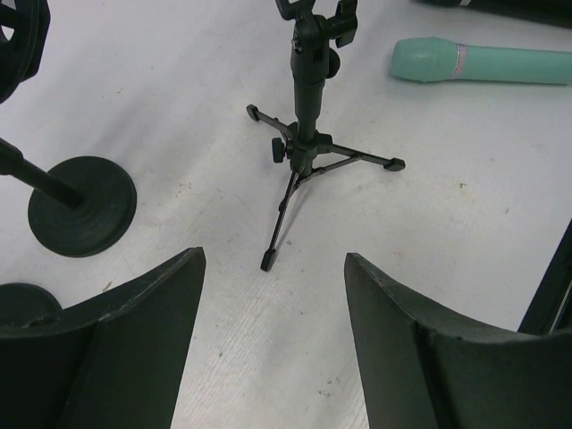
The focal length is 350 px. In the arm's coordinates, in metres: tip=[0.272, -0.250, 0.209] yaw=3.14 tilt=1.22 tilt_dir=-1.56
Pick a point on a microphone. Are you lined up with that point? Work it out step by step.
Microphone: at (430, 58)
Spot straight below the gripper: (287, 304)
Offset right in the picture ≈ 0.152 m
Offset up in the picture ≈ 0.249 m
Picture right, in the arm's axes = (cos(yaw), sin(yaw)) = (cos(3.14), sin(3.14)) = (-1.000, 0.002)
Picture up, in the arm's axes = (-sin(yaw), cos(yaw)) = (-0.002, -1.000)
Move = offset right × picture right + offset up × picture up = 0.152 × (-1.000, 0.002) + 0.249 × (-0.002, -1.000) = (-0.152, -0.249) m
Target = tip + move = (0.272, -0.250) + (-0.152, -0.249) = (0.120, -0.499) m
Distance to move = √((-0.152)² + (-0.249)²) = 0.292 m
Lined up (within 0.02 m)? 0.292 ≥ 0.02, so no
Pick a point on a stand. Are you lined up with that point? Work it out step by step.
Stand: at (82, 205)
Spot straight below the gripper: (287, 304)
Offset right in the picture ≈ -0.208 m
Offset up in the picture ≈ 0.095 m
Picture right, in the arm's axes = (cos(yaw), sin(yaw)) = (cos(3.14), sin(3.14)) = (-1.000, 0.002)
Picture up, in the arm's axes = (-sin(yaw), cos(yaw)) = (-0.002, -1.000)
Move = offset right × picture right + offset up × picture up = -0.208 × (-1.000, 0.002) + 0.095 × (-0.002, -1.000) = (0.208, -0.095) m
Target = tip + move = (0.272, -0.250) + (0.208, -0.095) = (0.480, -0.345) m
Distance to move = √(0.208² + (-0.095)²) = 0.229 m
Lined up (within 0.02 m)? 0.229 ≥ 0.02, so no
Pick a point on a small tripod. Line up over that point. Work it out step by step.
Small tripod: at (315, 63)
Spot straight below the gripper: (287, 304)
Offset right in the picture ≈ 0.021 m
Offset up in the picture ≈ 0.113 m
Picture right, in the arm's axes = (cos(yaw), sin(yaw)) = (cos(3.14), sin(3.14)) = (-1.000, 0.002)
Picture up, in the arm's axes = (-sin(yaw), cos(yaw)) = (-0.002, -1.000)
Move = offset right × picture right + offset up × picture up = 0.021 × (-1.000, 0.002) + 0.113 × (-0.002, -1.000) = (-0.021, -0.113) m
Target = tip + move = (0.272, -0.250) + (-0.021, -0.113) = (0.251, -0.363) m
Distance to move = √((-0.021)² + (-0.113)²) = 0.115 m
Lined up already (within 0.02 m)? 0.115 ≥ 0.02, so no
